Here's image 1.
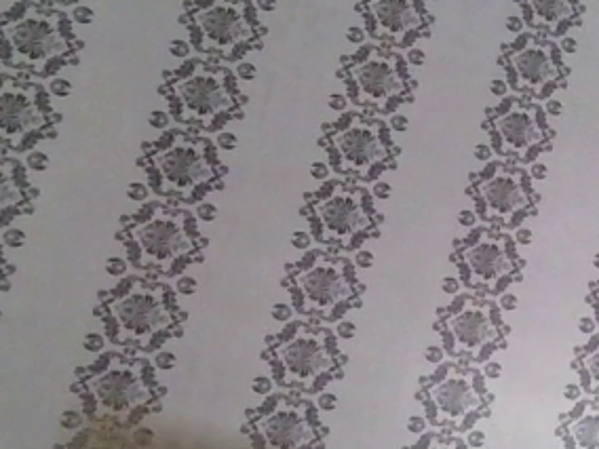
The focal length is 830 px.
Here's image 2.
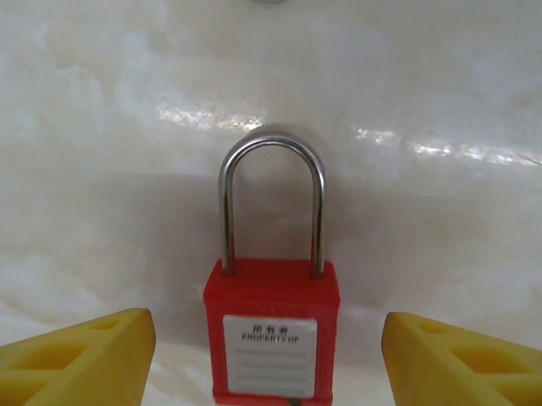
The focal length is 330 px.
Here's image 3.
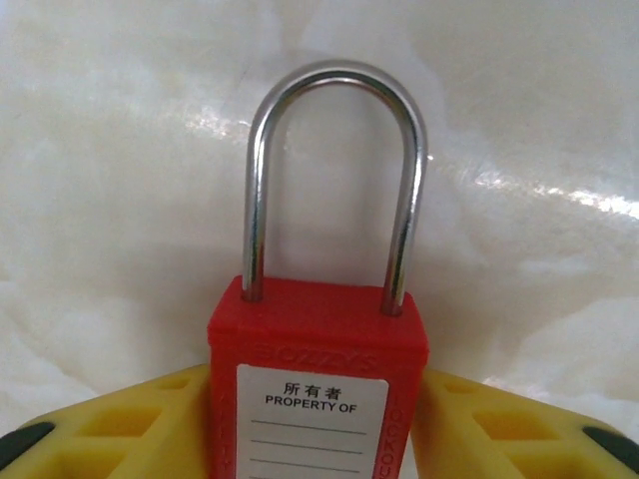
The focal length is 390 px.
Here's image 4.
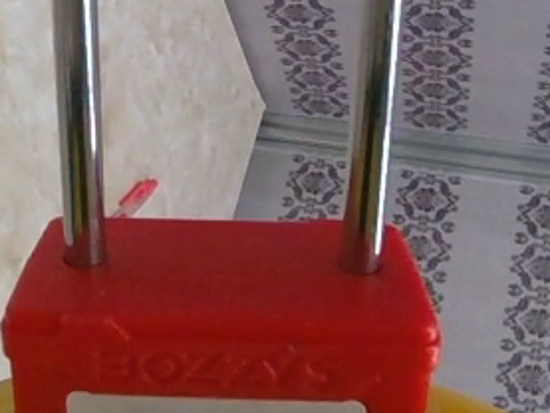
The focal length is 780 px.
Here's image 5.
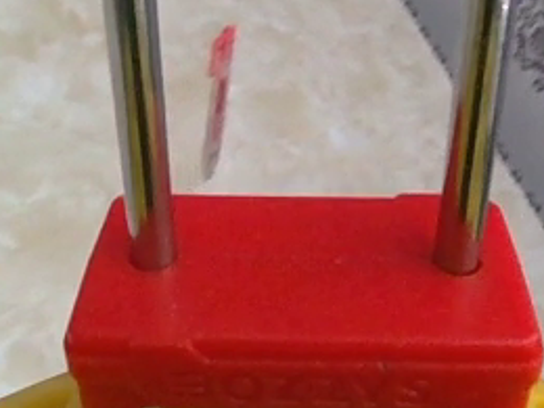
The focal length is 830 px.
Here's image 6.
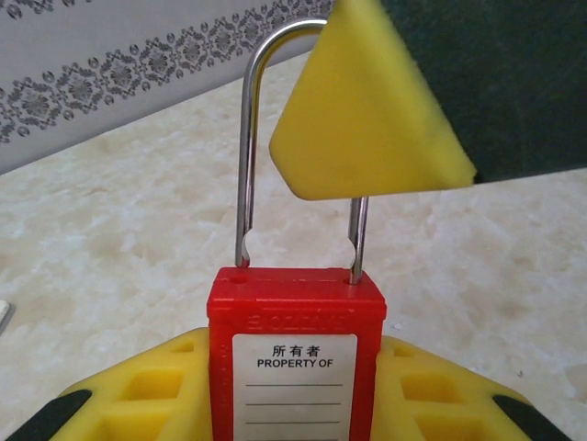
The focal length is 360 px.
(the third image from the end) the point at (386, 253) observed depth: 83 mm.
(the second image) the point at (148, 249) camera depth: 113 mm.
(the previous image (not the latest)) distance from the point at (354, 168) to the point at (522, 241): 176 mm.
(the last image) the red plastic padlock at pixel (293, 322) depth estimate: 76 mm.
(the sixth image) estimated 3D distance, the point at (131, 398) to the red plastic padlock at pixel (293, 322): 34 mm.
